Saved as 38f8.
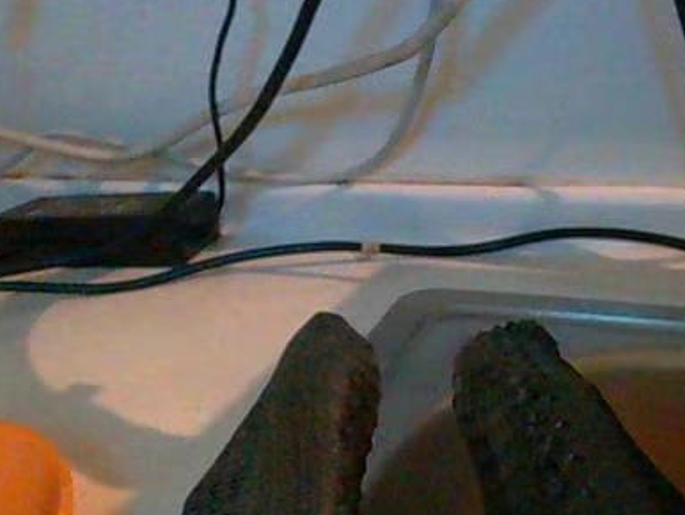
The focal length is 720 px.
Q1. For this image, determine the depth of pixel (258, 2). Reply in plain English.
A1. The distance between the lens and pixel (258, 2) is 376 mm.

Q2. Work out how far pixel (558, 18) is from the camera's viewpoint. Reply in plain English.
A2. From where the picture was taken, pixel (558, 18) is about 328 mm away.

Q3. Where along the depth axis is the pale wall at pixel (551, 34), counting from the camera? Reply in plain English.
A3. The camera sees the pale wall at pixel (551, 34) at a depth of 332 mm.

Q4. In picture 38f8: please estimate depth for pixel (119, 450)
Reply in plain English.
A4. The camera depth at pixel (119, 450) is 237 mm.

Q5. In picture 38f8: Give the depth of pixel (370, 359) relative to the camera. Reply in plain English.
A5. The camera depth at pixel (370, 359) is 95 mm.

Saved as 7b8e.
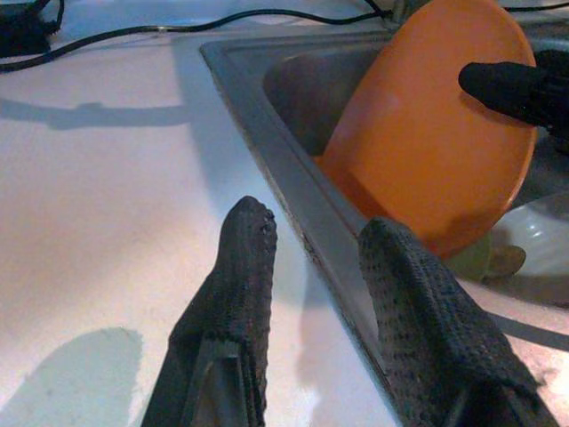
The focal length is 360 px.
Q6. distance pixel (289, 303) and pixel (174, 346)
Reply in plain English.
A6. Measured point to point, pixel (289, 303) and pixel (174, 346) are 85 mm apart.

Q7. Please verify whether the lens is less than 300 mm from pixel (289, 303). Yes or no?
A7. yes

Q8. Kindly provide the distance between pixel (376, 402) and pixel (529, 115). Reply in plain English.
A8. Pixel (376, 402) and pixel (529, 115) sit about 177 mm from each other.

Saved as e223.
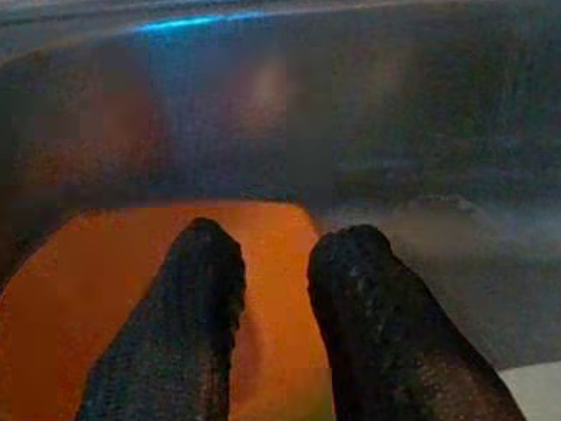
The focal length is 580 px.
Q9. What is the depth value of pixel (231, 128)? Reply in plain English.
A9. The range from the camera to pixel (231, 128) is 376 mm.

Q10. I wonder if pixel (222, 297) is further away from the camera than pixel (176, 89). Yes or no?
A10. no

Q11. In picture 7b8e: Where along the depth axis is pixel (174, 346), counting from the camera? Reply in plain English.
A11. The estimated depth of pixel (174, 346) from the camera is 63 mm.

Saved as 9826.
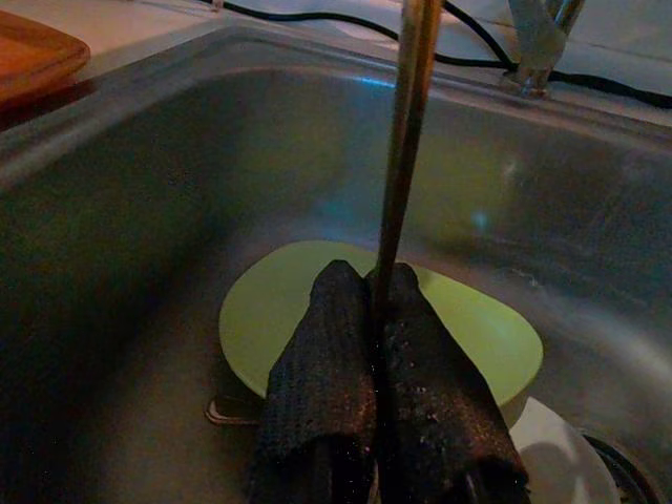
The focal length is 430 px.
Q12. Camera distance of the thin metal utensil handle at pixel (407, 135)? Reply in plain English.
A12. The thin metal utensil handle at pixel (407, 135) has a depth from the camera of 59 mm.

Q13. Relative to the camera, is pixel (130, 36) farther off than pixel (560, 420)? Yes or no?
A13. yes

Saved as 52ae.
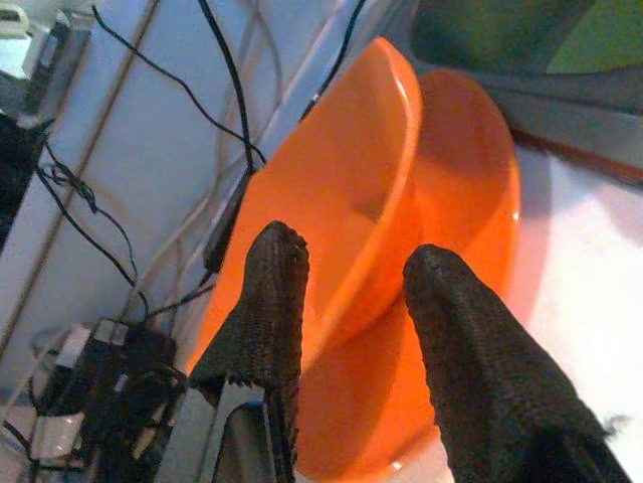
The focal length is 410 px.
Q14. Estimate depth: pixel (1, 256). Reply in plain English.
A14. From the viewpoint of this photo, pixel (1, 256) is 465 mm away.

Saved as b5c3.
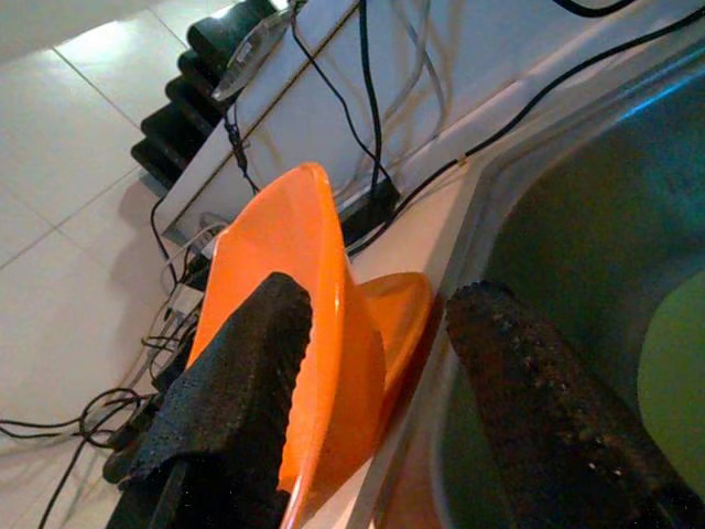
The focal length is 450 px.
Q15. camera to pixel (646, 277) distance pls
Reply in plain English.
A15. The camera depth at pixel (646, 277) is 356 mm.

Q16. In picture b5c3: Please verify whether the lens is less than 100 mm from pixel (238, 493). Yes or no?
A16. yes

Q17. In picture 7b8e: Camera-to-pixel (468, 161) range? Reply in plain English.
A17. The z-distance from the camera to pixel (468, 161) is 241 mm.

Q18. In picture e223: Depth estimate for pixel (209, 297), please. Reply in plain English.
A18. The estimated depth of pixel (209, 297) from the camera is 76 mm.

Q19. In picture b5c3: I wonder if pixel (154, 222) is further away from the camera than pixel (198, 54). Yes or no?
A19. yes

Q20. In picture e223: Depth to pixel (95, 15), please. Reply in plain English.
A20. The picture puts pixel (95, 15) at a depth of 349 mm.

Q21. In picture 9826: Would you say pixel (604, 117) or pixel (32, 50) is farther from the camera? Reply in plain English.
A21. Of the two, pixel (604, 117) and pixel (32, 50), the farther is pixel (604, 117).

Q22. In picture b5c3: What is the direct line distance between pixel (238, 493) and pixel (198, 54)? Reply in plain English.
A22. The real-world distance between pixel (238, 493) and pixel (198, 54) is approximately 658 mm.

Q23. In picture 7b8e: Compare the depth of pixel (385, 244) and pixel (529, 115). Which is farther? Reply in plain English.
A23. Between pixel (385, 244) and pixel (529, 115), the more distant from the lens is pixel (529, 115).

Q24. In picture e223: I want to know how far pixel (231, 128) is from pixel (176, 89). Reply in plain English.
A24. Pixel (176, 89) lies at a distance from pixel (231, 128) of about 44 mm.

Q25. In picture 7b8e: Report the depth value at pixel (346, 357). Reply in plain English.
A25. Pixel (346, 357) lies at roughly 128 mm from the camera.

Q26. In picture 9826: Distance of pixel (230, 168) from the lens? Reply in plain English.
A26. Pixel (230, 168) has a depth from the camera of 314 mm.

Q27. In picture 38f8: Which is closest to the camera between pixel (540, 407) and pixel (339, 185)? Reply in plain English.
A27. Of the two, pixel (540, 407) and pixel (339, 185), the one nearest the camera is pixel (540, 407).

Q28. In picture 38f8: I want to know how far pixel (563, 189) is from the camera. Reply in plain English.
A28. Relative to the camera, pixel (563, 189) sits at a depth of 361 mm.

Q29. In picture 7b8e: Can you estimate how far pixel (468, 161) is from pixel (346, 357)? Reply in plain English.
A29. The direct distance between pixel (346, 357) and pixel (468, 161) works out to 175 mm.

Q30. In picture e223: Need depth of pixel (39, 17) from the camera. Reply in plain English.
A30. The picture puts pixel (39, 17) at a depth of 352 mm.

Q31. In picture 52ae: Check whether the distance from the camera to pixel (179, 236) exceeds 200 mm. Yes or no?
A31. yes

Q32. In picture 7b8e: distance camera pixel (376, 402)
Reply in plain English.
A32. The camera depth at pixel (376, 402) is 117 mm.

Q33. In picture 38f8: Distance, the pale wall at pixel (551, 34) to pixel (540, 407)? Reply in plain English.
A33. The distance from the pale wall at pixel (551, 34) to pixel (540, 407) is 293 mm.

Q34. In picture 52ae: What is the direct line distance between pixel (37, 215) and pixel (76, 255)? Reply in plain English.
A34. The vector from pixel (37, 215) to pixel (76, 255) has a length of 67 mm.

